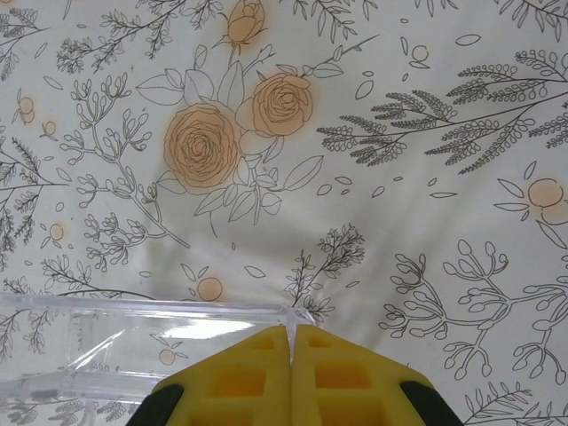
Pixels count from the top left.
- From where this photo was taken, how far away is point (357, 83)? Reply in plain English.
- Point (357, 83) sits 13.7 cm from the camera.
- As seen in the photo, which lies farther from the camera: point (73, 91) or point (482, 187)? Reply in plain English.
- Of point (73, 91) and point (482, 187), the more distant from the viewpoint is point (73, 91).
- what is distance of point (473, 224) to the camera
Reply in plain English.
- Point (473, 224) sits 12.8 cm from the camera.
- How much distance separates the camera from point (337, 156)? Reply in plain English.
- The estimated depth of point (337, 156) from the camera is 14.1 cm.
